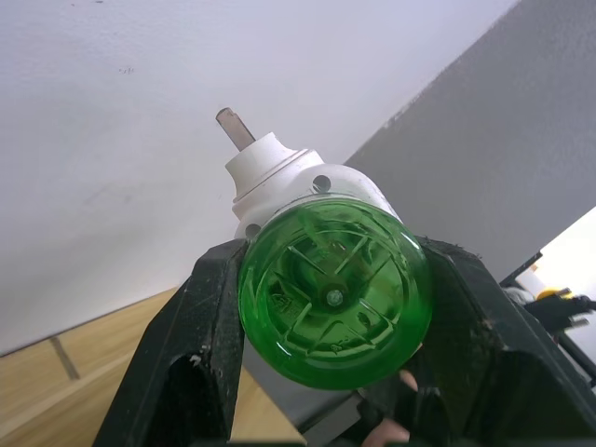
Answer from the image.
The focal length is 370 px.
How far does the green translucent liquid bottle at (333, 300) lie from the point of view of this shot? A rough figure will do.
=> Approx. 84mm.
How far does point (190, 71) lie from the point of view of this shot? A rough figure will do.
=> Approx. 219mm.
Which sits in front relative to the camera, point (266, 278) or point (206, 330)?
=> Point (206, 330).
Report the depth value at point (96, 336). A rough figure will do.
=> Approx. 385mm.
